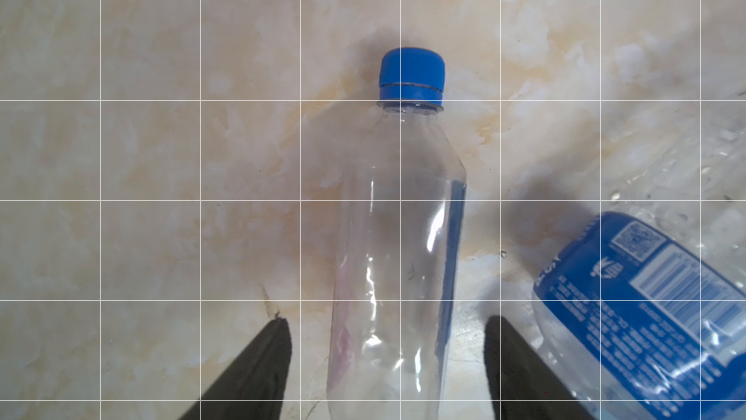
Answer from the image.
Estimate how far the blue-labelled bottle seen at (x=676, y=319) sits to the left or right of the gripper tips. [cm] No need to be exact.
9 centimeters right.
